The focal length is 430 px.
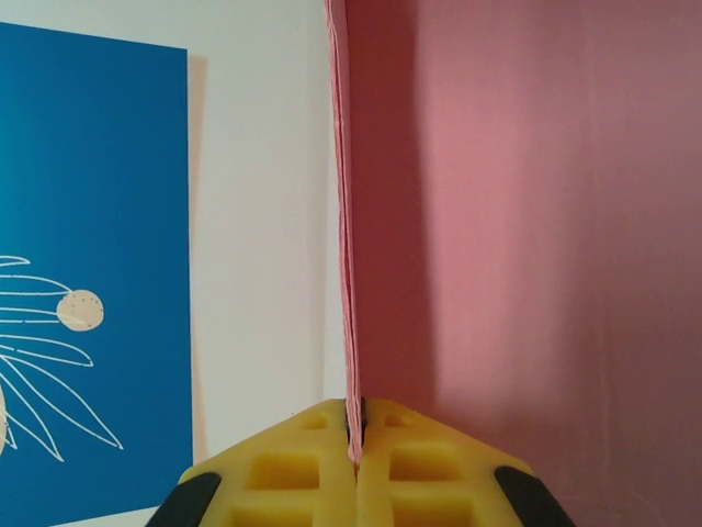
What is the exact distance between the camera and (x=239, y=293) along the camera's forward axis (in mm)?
409

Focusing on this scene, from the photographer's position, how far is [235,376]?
41.5 centimetres

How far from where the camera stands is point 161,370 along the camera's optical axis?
39.3cm

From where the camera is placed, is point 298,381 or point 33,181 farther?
point 298,381

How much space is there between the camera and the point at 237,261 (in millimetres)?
405

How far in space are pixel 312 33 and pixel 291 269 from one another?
0.224 meters

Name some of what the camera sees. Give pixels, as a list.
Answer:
- paper box [527, 220]

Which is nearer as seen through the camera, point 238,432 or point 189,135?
point 189,135

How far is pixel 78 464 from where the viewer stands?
37.8 cm

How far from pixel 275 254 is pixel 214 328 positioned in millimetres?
91

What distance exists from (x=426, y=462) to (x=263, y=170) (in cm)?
36.6

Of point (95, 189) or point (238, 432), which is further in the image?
point (238, 432)

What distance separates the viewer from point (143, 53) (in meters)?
0.364

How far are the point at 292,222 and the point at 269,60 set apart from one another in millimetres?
150

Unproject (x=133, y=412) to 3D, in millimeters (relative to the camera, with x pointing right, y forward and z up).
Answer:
(-198, 388, -136)

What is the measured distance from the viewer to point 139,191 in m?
0.374

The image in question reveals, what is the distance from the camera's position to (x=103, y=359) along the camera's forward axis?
37.6cm

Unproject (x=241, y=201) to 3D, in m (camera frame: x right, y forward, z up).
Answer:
(-0.102, 0.401, 0.057)
